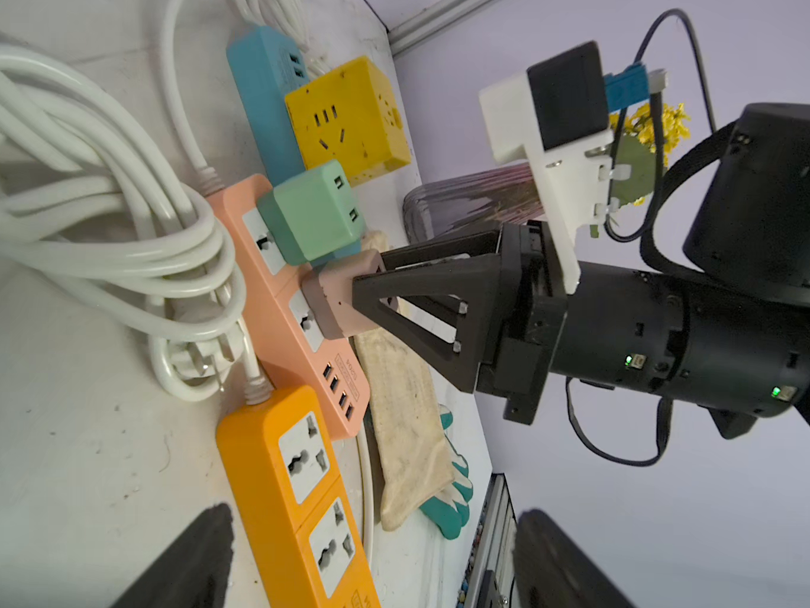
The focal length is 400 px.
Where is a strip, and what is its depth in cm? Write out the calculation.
Location: (276, 326)
Endpoints: (223, 189), (347, 437)
Size in the image = √((347 − 223)² + (437 − 189)²) = 277 px
True size ≈ 15.5 cm
Depth = focal length × true size / size in the image = 400 × 15.5 / 277 = 22.4 cm
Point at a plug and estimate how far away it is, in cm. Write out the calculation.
Location: (333, 304)
Endpoints: (337, 260), (361, 333)
Size in the image = √((361 − 337)² + (333 − 260)²) = 77 px
True size ≈ 4.4 cm
Depth = focal length × true size / size in the image = 400 × 4.4 / 77 = 22.9 cm
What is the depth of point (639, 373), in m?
0.186
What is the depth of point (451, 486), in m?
0.425
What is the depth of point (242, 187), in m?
0.213
